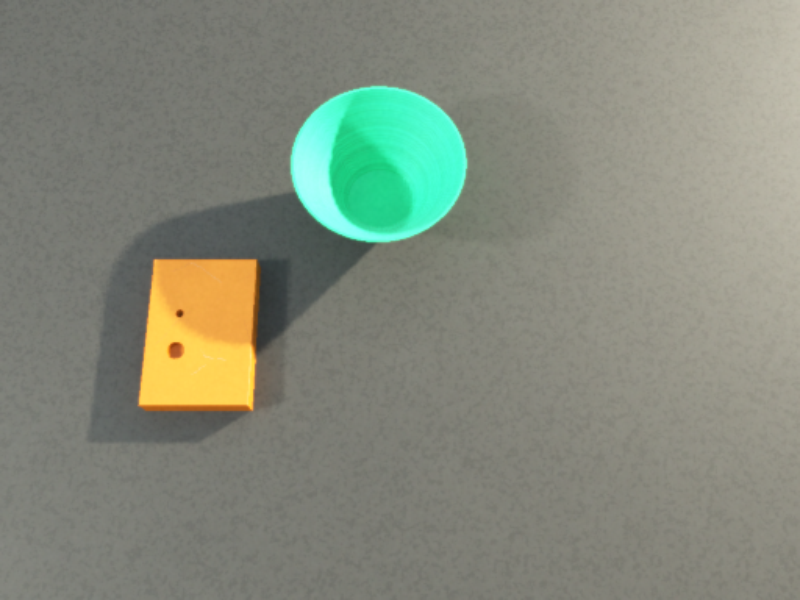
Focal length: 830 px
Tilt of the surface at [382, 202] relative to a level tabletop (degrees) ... 0
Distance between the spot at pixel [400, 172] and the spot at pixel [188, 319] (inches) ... 6
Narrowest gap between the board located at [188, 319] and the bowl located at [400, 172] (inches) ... 2
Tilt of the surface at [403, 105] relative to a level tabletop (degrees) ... 60
